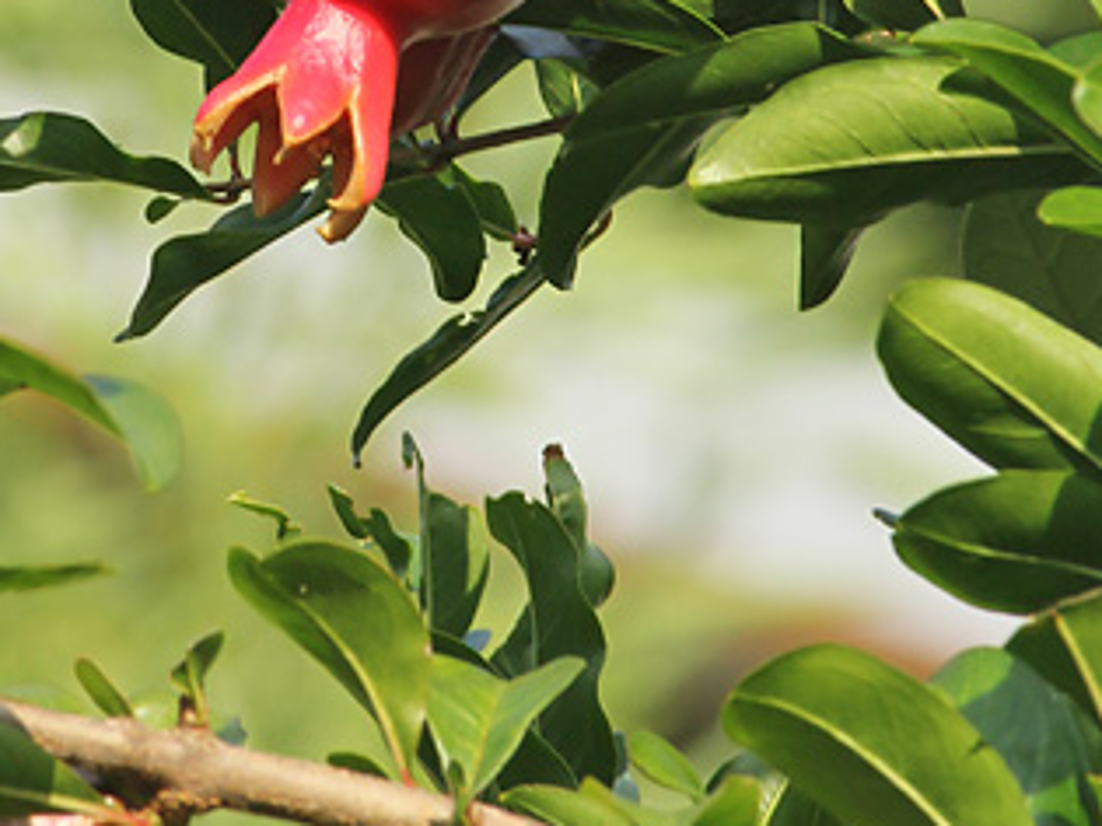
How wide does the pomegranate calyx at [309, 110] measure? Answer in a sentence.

For the pomegranate calyx at [309, 110], the width is 25mm.

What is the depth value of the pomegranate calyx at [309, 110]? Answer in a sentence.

Seen from the camera, the pomegranate calyx at [309, 110] lies at a depth of 687mm.

